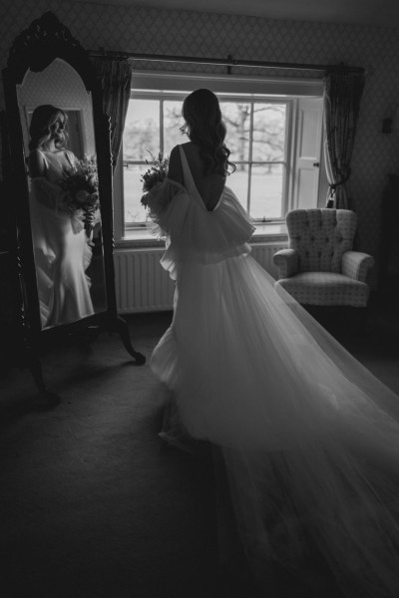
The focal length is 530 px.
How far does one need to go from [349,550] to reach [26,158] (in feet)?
8.09

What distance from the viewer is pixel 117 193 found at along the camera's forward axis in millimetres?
4680

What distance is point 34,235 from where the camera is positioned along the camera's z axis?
3.12 metres

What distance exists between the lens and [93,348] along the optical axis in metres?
4.10

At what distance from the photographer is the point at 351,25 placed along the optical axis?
4922mm

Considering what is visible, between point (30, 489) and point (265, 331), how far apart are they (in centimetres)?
130

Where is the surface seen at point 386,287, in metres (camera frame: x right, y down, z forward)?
(1.95, -0.12, 5.54)

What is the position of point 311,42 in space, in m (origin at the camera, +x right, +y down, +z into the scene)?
(1.02, -2.34, 4.85)

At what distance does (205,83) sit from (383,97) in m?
1.84

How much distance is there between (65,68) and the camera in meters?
3.10

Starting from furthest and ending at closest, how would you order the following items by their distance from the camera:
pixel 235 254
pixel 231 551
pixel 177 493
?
1. pixel 235 254
2. pixel 177 493
3. pixel 231 551

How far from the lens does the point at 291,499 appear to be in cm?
201

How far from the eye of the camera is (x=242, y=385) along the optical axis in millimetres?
2482

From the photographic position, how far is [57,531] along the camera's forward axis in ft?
6.85

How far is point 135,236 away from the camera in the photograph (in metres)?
4.87

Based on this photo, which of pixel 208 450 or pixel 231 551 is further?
pixel 208 450

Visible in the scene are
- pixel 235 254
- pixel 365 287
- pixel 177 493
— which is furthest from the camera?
pixel 365 287

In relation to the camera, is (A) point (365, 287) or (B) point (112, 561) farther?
(A) point (365, 287)

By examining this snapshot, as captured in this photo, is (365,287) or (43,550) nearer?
(43,550)

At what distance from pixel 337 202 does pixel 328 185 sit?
0.65ft

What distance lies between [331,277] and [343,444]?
8.08ft

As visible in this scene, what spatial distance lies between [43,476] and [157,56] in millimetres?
3422

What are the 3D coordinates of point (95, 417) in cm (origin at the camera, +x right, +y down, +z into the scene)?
(-59, 67, 303)
